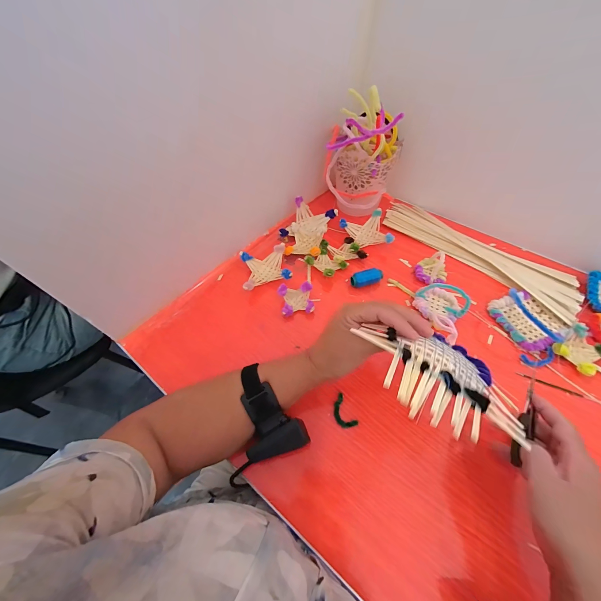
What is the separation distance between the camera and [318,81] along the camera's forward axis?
50.3 centimetres

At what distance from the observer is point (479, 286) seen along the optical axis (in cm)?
45.4

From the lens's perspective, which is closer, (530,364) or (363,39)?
(530,364)

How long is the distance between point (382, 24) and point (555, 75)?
308 millimetres

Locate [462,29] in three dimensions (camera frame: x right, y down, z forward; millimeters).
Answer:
(289, -485, 470)

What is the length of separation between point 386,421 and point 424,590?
6.06 inches

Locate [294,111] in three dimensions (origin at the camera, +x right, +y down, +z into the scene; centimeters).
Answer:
(-1.2, -36.3, 50.5)

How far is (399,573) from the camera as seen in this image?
0.879 feet

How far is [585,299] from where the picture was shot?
16.79 inches

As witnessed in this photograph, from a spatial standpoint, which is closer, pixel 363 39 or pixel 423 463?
pixel 423 463

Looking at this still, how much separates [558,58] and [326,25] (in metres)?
0.386

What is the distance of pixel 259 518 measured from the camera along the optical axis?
0.733 feet

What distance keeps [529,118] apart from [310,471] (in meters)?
0.678

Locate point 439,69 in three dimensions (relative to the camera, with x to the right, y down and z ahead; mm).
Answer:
(267, -442, 503)

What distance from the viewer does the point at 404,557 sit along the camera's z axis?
27.5 centimetres

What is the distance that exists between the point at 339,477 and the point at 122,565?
22.6cm

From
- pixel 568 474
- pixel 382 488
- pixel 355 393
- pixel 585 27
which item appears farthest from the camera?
pixel 585 27

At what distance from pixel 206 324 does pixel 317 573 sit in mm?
326

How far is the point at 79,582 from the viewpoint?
0.128 meters

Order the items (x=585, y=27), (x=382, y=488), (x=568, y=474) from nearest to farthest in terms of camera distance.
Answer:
(x=568, y=474) < (x=382, y=488) < (x=585, y=27)

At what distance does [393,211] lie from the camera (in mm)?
559

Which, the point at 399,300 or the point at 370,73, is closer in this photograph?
the point at 399,300

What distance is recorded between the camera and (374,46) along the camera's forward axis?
49.7 cm
